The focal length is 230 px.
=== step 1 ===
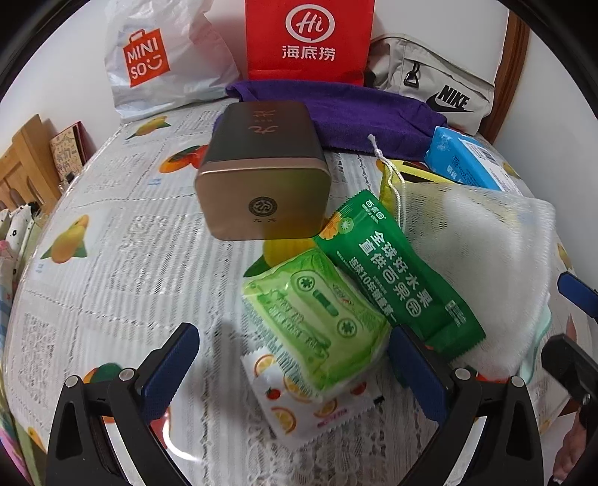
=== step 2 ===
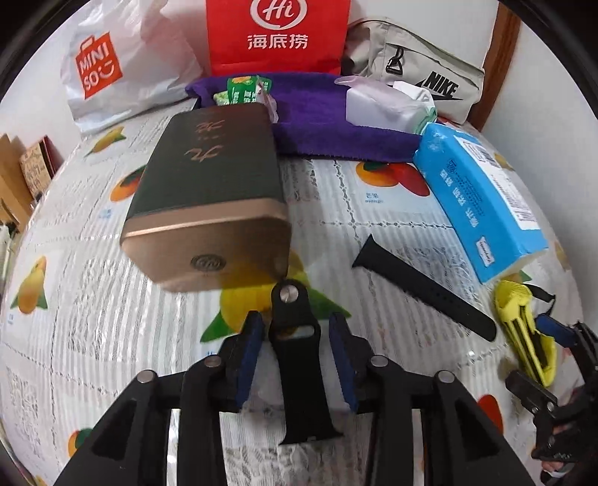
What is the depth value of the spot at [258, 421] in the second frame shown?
Around 97 millimeters.
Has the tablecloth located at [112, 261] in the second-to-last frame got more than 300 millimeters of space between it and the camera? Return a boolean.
false
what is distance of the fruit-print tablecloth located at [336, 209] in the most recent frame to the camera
The fruit-print tablecloth located at [336, 209] in the most recent frame sits about 174 millimeters away.
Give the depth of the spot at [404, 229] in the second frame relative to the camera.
170 millimeters or so.
